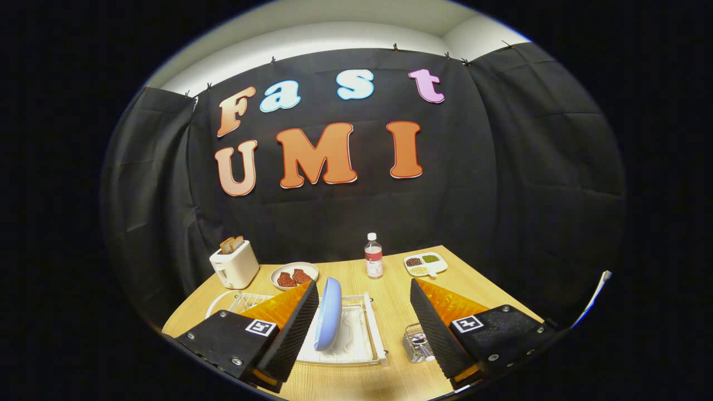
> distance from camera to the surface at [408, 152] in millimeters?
Roughly 739 millimetres.
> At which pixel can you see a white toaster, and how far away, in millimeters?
[234, 265], 479 millimetres
